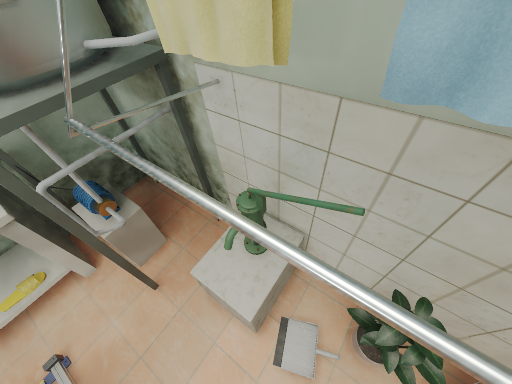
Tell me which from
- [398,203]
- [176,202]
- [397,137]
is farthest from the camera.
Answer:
[176,202]

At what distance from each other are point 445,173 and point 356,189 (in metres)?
0.261

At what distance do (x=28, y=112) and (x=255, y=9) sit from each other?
74.0 centimetres

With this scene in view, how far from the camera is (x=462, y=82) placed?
22.3cm

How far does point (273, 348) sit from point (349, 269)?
61.7 cm

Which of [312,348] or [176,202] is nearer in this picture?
[312,348]

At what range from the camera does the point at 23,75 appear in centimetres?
66.8

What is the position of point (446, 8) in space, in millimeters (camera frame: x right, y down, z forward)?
(164, -158, 189)

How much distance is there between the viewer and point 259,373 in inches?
46.24

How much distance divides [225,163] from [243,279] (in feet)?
2.050

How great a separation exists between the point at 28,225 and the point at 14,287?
1.634 ft

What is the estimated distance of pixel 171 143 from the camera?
149.9 centimetres

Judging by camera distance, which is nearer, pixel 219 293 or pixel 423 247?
pixel 423 247

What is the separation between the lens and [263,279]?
1094 millimetres

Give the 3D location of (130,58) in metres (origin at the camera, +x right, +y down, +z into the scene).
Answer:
(-0.468, -0.498, 0.821)

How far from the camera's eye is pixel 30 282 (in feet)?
4.374

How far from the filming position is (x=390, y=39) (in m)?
0.473

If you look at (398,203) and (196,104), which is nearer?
(398,203)

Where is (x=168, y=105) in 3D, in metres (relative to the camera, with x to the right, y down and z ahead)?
(-0.452, -0.447, 1.137)

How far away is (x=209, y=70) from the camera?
33.12 inches

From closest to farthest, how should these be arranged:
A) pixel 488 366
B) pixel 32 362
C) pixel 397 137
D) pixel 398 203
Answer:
pixel 488 366
pixel 397 137
pixel 398 203
pixel 32 362

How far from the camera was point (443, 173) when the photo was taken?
0.589m

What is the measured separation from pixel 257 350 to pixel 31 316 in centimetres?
149.4
